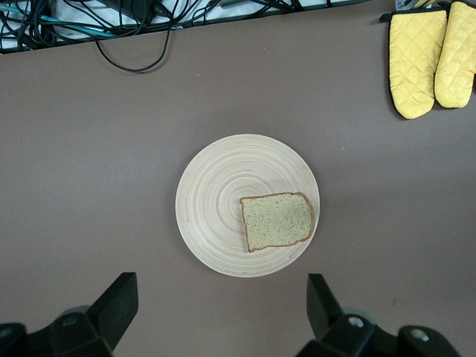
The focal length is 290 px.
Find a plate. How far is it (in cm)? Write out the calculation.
Pixel: (243, 165)
Edges: (175, 205), (319, 205)
Size in pixels = 319 - 175 = 144 px
True size ~ 30.5 cm
Distance from the camera = focal length * true size / size in pixels = 290 * 30.5 / 144 = 61.4 cm
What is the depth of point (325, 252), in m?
0.655
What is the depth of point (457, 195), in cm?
66.2
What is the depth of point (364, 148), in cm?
64.9
